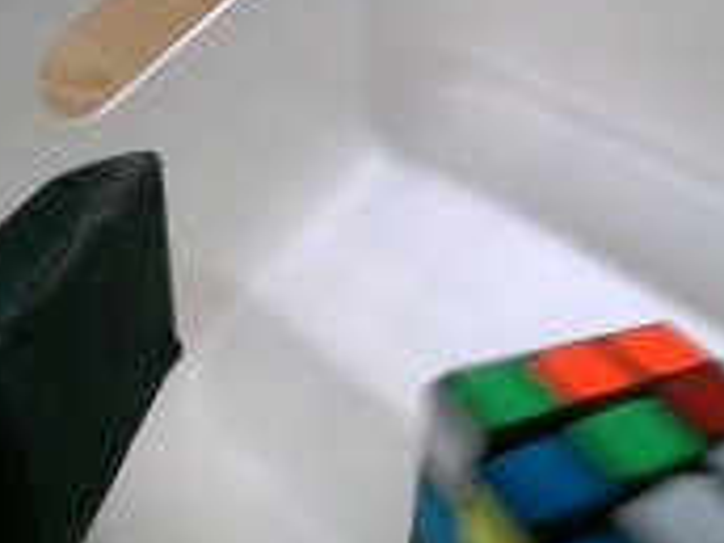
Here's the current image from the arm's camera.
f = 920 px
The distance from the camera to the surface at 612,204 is 273 mm.
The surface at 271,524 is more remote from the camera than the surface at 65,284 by 176 mm.
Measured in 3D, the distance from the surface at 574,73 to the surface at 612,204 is 42 mm.
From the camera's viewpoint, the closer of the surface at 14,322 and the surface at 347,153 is the surface at 14,322.
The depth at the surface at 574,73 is 274 mm.
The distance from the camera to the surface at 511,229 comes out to 279 mm.
